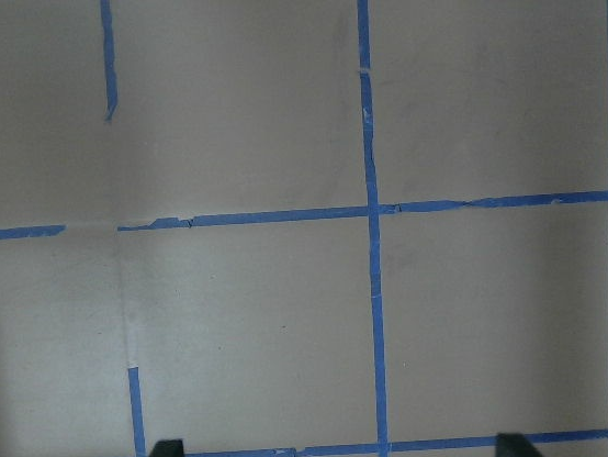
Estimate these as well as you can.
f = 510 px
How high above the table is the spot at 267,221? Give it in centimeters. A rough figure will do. 0 cm
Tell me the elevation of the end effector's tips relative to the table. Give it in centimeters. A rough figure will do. 35 cm
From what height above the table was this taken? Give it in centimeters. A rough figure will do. 50 cm
